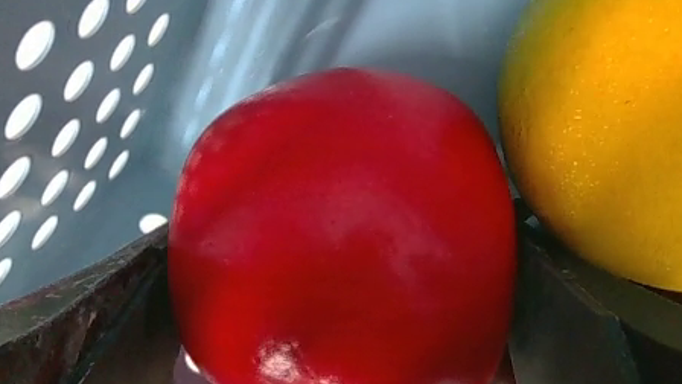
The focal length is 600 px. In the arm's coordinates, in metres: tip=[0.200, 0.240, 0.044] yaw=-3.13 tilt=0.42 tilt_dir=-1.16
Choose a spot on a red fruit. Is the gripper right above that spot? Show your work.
Red fruit: pixel (343, 221)
Going straight down, the gripper lands at: (347, 222)
Error right in the image: about 0.005 m
Error up in the image: about 0.027 m
Image right, in the arm's axes = (cos(yaw), sin(yaw)) = (cos(-3.13), sin(-3.13)) = (-1.000, -0.012)
Image up, in the arm's axes = (-sin(yaw), cos(yaw)) = (0.012, -1.000)
Move = error right * image right + error up * image up = 0.005 * (-1.000, -0.012) + 0.027 * (0.012, -1.000) = (-0.005, -0.027) m
Target = tip + move = (0.200, 0.240) + (-0.005, -0.027) = (0.195, 0.213) m
Distance to move = sqrt((-0.005)^2 + (-0.027)^2) = 0.027 m
Lined up (within 0.02 m)? 0.027 >= 0.02, so no
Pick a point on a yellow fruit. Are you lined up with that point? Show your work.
Yellow fruit: pixel (675, 99)
Going straight down, the gripper lands at: (347, 222)
Error right in the image: about 0.057 m
Error up in the image: about 0.050 m
Image right, in the arm's axes = (cos(yaw), sin(yaw)) = (cos(-3.13), sin(-3.13)) = (-1.000, -0.012)
Image up, in the arm's axes = (-sin(yaw), cos(yaw)) = (0.012, -1.000)
Move = error right * image right + error up * image up = 0.057 * (-1.000, -0.012) + 0.050 * (0.012, -1.000) = (-0.056, -0.051) m
Target = tip + move = (0.200, 0.240) + (-0.056, -0.051) = (0.144, 0.189) m
Distance to move = sqrt((-0.056)^2 + (-0.051)^2) = 0.076 m
Lined up (within 0.02 m)? 0.076 >= 0.02, so no
